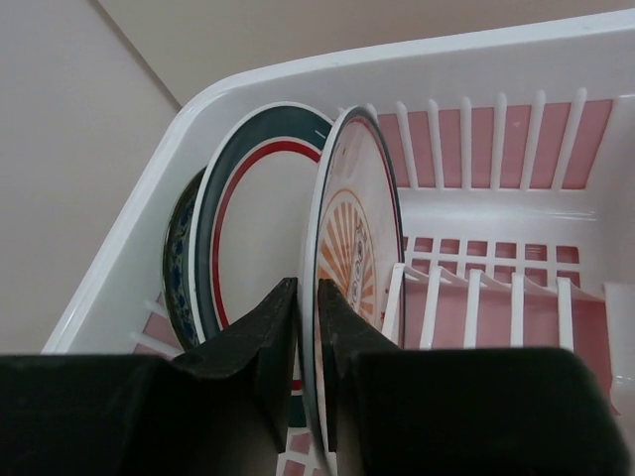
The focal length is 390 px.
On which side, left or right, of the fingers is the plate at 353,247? right
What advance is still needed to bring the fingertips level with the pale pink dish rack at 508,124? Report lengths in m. 0.126
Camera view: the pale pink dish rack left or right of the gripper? right
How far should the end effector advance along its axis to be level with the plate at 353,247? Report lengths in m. 0.044
